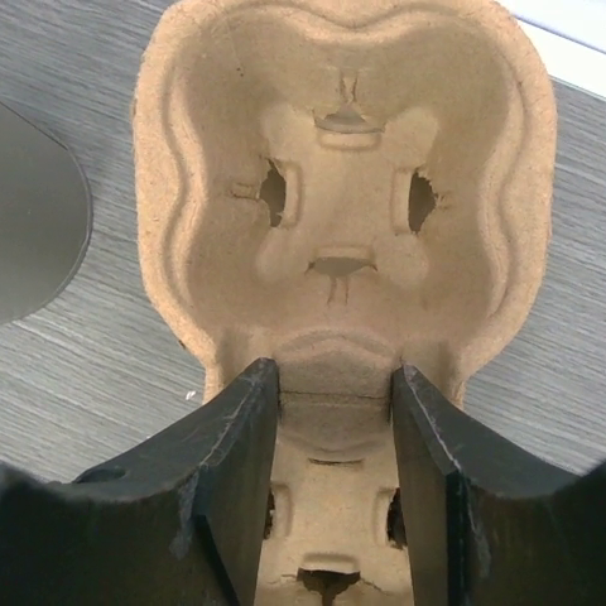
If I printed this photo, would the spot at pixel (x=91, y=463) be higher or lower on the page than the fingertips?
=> lower
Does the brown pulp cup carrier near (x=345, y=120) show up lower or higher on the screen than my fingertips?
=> higher
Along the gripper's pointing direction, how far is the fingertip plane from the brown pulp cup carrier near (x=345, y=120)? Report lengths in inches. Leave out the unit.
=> 2.8
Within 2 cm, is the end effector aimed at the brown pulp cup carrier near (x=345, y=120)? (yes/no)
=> no
